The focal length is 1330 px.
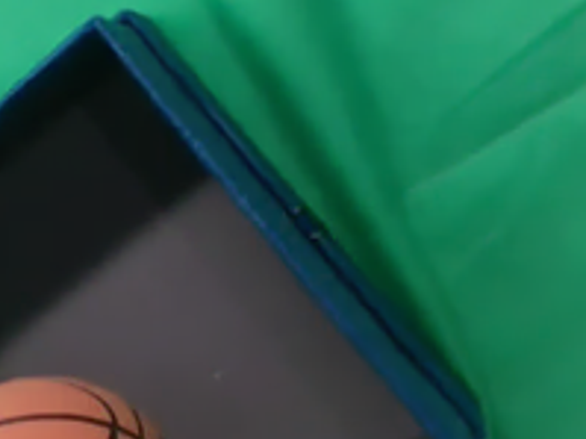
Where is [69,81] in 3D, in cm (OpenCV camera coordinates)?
(-6.9, -4.3, 41.0)

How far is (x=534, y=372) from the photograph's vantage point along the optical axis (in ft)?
1.360

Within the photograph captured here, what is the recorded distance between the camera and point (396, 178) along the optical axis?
41.1 centimetres

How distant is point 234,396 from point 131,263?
0.169 feet

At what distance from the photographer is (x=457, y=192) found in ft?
1.349

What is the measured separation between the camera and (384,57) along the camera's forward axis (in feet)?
1.341

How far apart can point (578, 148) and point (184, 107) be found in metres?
0.117

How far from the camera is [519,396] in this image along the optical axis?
0.416m

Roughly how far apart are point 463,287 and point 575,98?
6.4cm

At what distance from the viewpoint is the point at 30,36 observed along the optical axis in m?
0.416

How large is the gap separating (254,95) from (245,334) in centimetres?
7.3

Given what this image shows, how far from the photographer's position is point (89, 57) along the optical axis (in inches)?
15.97

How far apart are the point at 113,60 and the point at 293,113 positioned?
5.8 cm

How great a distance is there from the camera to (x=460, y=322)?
0.414 m

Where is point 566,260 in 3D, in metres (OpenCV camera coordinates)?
(0.079, 0.011, 0.411)

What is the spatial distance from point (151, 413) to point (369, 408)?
2.62 inches

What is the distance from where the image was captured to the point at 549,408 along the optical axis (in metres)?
0.415

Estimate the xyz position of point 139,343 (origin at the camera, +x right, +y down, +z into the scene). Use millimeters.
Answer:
(-48, 39, 418)
